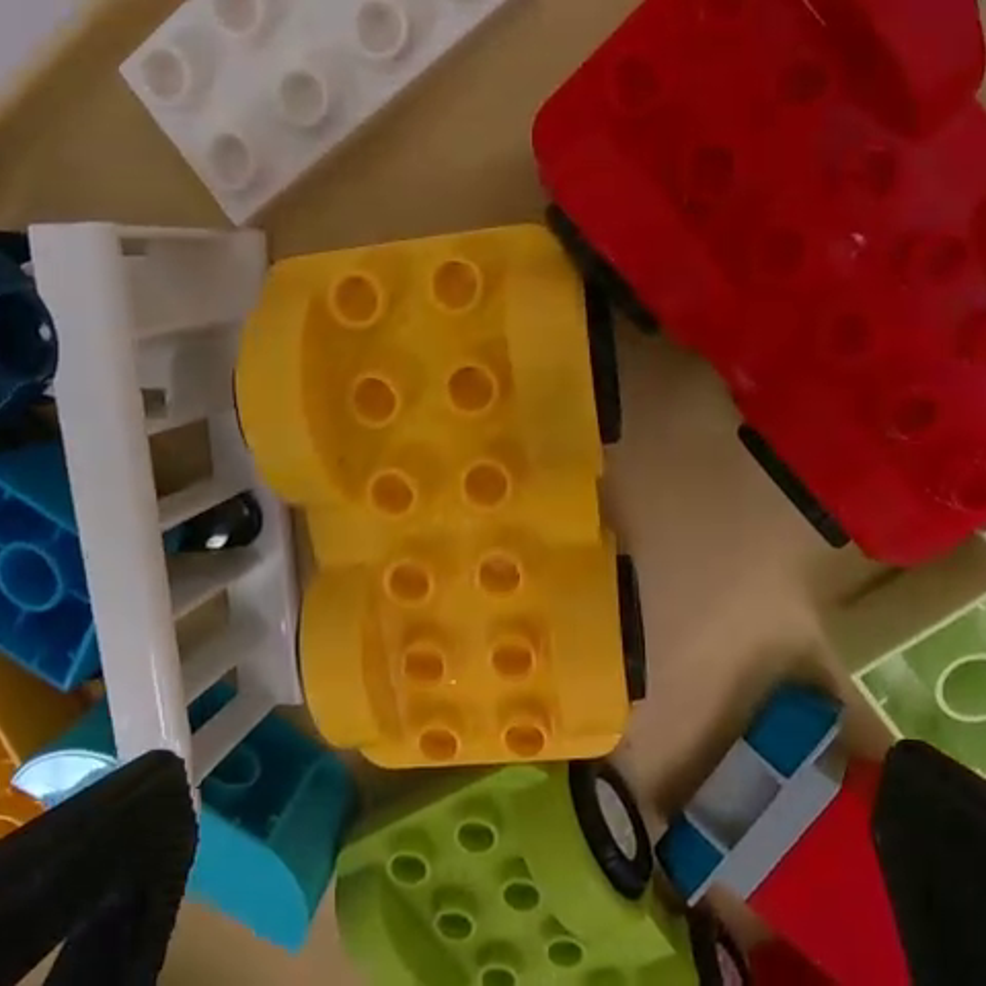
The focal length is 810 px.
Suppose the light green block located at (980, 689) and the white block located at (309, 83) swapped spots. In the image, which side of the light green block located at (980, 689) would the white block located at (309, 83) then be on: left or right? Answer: right
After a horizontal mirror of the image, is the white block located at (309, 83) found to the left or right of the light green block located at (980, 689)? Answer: right
